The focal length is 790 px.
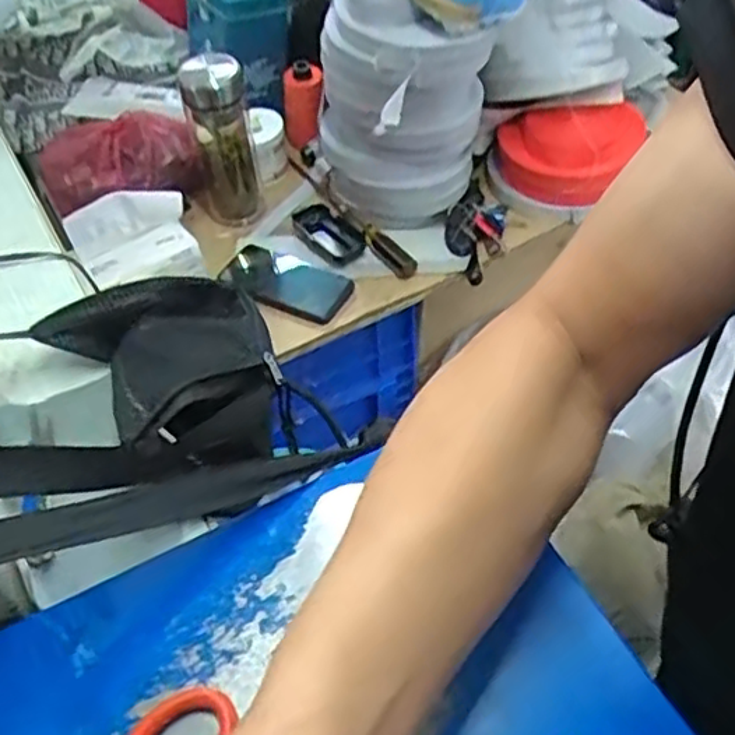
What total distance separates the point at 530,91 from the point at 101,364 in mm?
814

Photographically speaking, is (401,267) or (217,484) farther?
(401,267)

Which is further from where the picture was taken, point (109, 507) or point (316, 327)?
point (316, 327)

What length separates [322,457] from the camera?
0.448 m

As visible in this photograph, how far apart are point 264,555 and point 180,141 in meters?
0.782

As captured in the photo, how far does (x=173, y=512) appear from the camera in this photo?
1.271 ft

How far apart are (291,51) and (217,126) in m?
0.428

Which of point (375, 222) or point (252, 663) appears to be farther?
point (375, 222)

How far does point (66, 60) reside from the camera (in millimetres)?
1293

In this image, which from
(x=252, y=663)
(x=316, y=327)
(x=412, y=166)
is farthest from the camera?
(x=412, y=166)

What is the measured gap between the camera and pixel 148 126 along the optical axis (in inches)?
42.23

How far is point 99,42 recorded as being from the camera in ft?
4.178

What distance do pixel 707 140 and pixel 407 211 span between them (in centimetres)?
76.2

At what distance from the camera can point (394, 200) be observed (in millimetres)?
1039

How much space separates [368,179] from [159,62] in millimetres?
463

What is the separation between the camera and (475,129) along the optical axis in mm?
1018

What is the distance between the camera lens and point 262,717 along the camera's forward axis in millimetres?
255

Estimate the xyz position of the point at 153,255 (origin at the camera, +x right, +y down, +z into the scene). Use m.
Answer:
(-0.260, -0.136, 0.952)

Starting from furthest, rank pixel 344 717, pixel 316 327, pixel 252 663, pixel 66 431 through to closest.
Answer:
pixel 316 327 > pixel 66 431 > pixel 252 663 > pixel 344 717

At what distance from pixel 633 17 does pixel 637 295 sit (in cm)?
97.1

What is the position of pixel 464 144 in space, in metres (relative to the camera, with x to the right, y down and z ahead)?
(0.125, -0.288, 1.015)

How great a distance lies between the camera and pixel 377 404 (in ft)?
3.773

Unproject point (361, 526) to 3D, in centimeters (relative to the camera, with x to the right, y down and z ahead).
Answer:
(-0.3, 6.3, 31.2)
